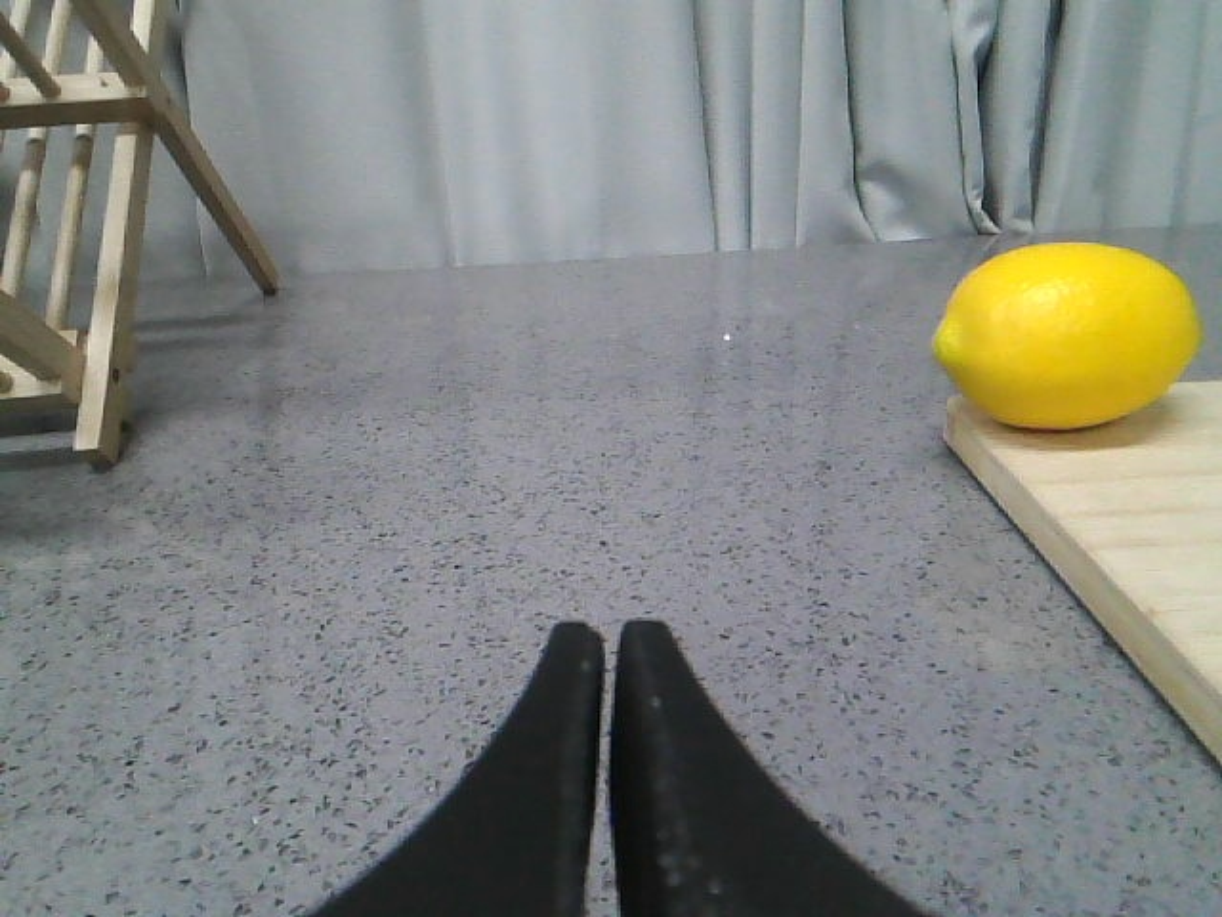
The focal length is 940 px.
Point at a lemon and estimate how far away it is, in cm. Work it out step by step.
Pixel: (1062, 335)
Endpoints: (1066, 243), (1066, 428)
Span in pixels = 428 - 243 = 185 px
Actual span ≈ 6.3 cm
Depth = focal length × actual span / span in pixels = 940 × 6.3 / 185 = 32.0 cm
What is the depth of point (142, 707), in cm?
25.7
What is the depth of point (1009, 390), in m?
0.318
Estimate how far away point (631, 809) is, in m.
0.089
